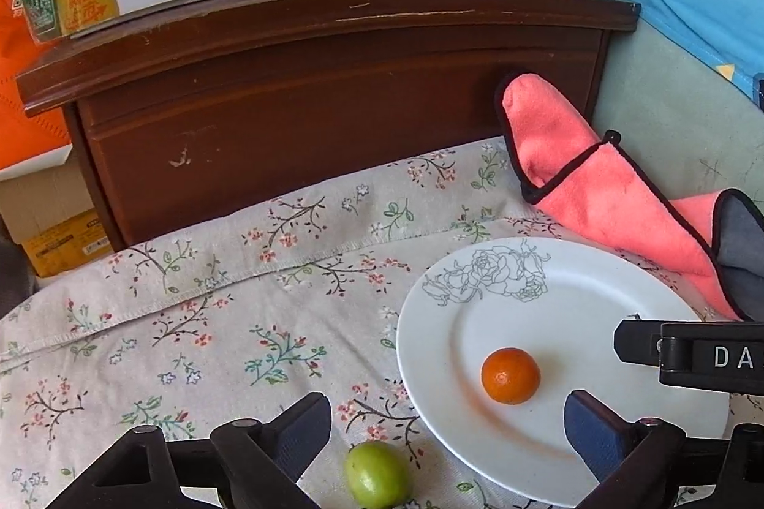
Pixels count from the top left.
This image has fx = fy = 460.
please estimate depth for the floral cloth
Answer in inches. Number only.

10.7

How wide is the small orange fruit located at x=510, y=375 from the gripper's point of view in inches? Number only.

1.2

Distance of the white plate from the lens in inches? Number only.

11.8

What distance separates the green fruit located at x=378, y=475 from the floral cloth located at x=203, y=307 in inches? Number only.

6.9

